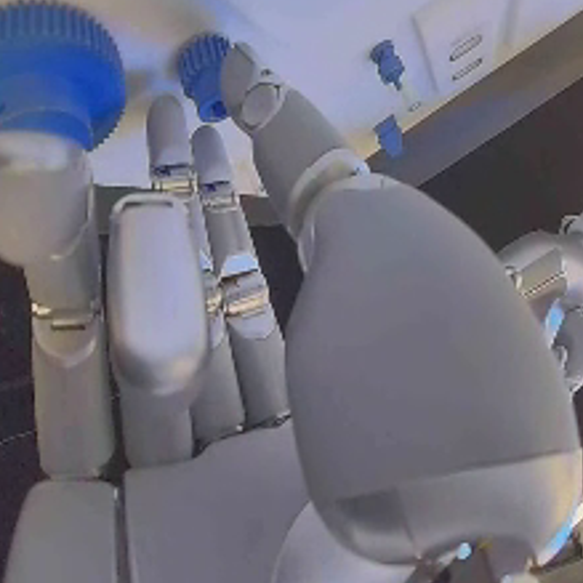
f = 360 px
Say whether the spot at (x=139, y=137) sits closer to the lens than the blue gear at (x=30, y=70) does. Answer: No
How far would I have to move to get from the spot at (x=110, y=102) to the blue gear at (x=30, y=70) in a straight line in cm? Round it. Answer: 3
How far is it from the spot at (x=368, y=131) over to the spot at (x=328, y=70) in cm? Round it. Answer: 12
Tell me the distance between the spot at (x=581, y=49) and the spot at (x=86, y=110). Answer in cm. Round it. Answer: 55
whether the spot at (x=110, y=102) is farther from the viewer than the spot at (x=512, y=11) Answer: No
